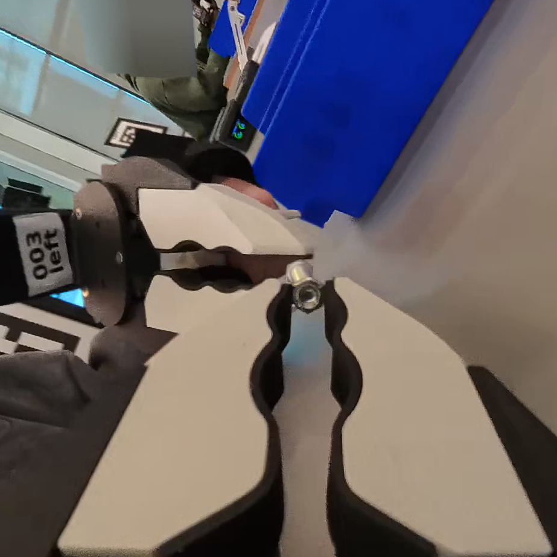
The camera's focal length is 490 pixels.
Quick sanity check: the small silver nut located at 305,296 more than 8 cm out from the camera? Reply YES or NO. -> YES
which one is more distant the spot at 366,531 or the spot at 449,123 -> The spot at 449,123
How far is the spot at 463,58 from where the picture was taken in centimeters? Roughly is fine. -> 35 cm
does the camera sit more than 20 cm from the spot at 483,377
Reply YES or NO. -> NO
Report the point-to-point distance between the small silver nut located at 305,296 and the spot at 366,531. In centimeters, please. Roughly is fine. -> 8 cm
Give me the range from the camera to the spot at 520,390. In centimeters, please. Roughly is fine. -> 19 cm
Compute the depth of the spot at 87,449 in camera coordinates. In centimeters, please. Roughly is fine. -> 8 cm
